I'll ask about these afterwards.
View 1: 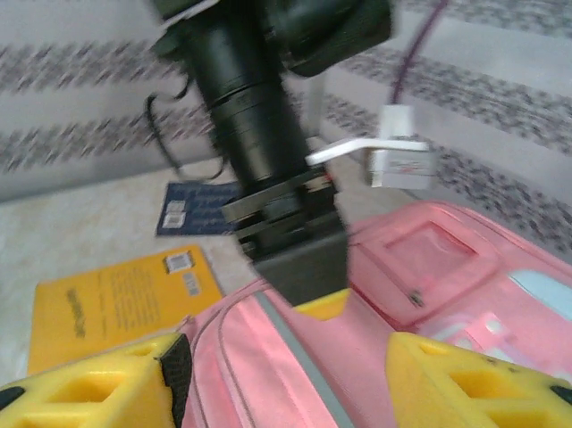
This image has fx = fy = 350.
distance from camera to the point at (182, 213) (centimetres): 60
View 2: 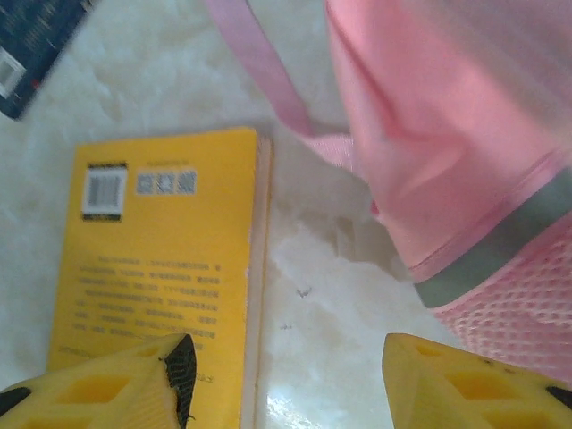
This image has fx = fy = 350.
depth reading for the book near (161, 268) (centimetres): 20
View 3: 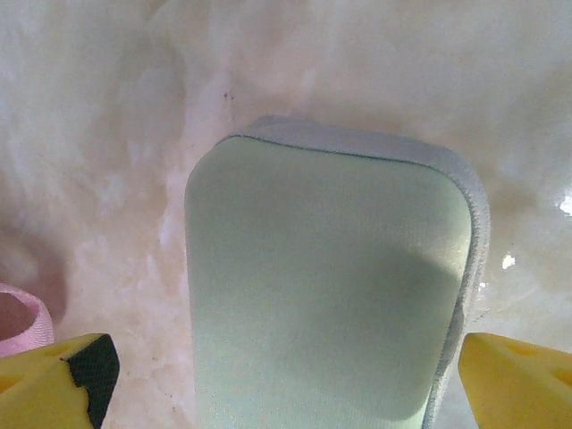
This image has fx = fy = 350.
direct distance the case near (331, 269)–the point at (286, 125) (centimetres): 5
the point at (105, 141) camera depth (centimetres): 15
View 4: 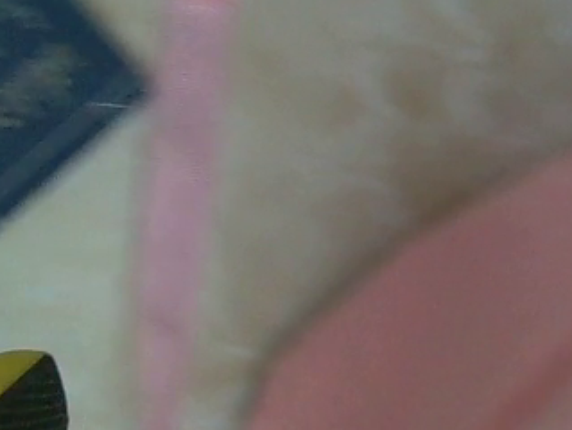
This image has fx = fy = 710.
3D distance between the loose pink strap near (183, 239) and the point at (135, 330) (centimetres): 4
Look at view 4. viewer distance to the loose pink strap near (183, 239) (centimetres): 26
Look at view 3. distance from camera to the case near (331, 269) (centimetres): 10
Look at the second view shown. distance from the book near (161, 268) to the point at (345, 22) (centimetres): 16
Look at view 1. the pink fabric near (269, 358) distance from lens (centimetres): 28
